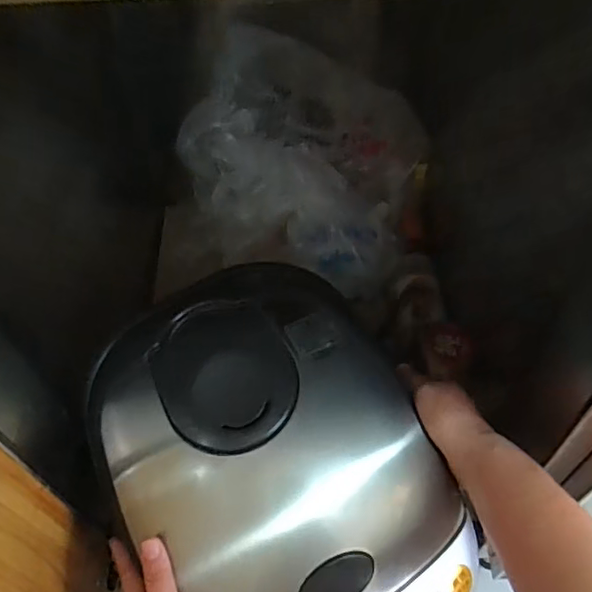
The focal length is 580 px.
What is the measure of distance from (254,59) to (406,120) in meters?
0.223

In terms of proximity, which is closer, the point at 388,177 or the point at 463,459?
the point at 463,459

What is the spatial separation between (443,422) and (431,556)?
98mm

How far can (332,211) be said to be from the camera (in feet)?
2.415

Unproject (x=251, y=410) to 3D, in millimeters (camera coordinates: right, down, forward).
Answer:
(-34, 87, 441)

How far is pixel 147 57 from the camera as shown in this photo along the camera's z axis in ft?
2.627

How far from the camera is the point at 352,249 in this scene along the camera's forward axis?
719mm

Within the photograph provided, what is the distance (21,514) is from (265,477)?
21.9 centimetres

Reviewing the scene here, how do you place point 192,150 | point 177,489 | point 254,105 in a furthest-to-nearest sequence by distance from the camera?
point 192,150, point 254,105, point 177,489

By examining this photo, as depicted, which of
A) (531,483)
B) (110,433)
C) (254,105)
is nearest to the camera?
(531,483)

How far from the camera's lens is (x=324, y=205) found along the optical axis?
28.90 inches

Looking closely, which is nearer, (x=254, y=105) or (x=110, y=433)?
(x=110, y=433)

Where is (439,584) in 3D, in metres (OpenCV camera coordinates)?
(0.107, 0.214, 0.431)

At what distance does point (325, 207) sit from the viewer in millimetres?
734

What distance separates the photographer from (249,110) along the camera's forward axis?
637mm

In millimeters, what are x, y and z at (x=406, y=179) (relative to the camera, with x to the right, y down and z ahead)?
(153, -162, 805)

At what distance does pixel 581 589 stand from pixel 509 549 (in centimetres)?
5.6

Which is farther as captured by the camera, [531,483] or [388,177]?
[388,177]

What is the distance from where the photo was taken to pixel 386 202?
82.7 centimetres

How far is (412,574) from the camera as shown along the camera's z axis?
1.393ft

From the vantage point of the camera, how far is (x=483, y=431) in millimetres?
429

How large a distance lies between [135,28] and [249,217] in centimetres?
29.6

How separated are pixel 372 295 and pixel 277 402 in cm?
35.9
